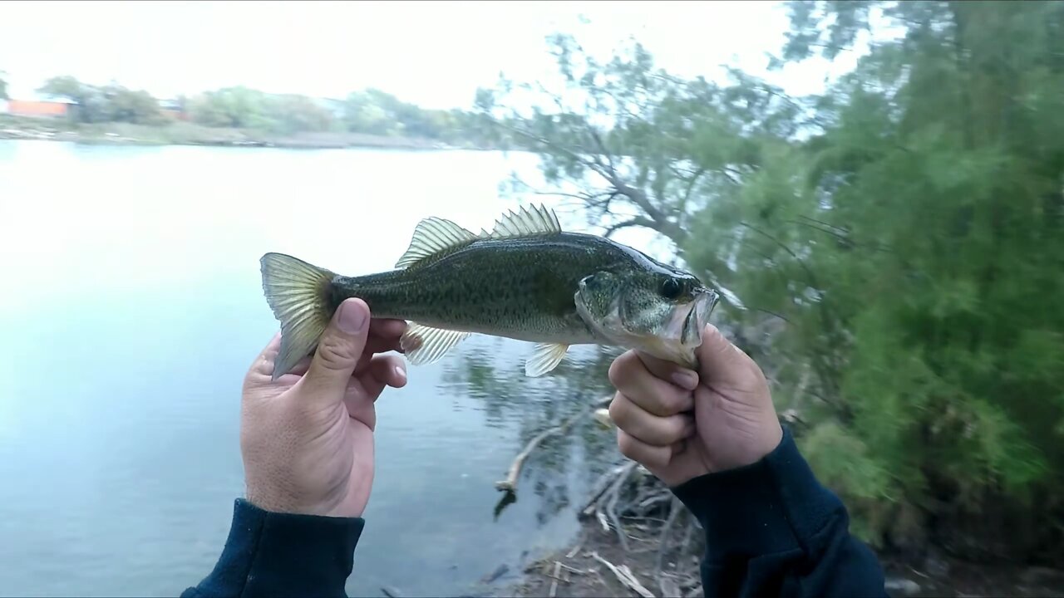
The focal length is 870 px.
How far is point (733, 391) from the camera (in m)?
0.68
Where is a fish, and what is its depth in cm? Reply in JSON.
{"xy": [502, 294], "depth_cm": 60.8}
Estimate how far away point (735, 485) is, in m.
0.69
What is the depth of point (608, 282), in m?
0.59
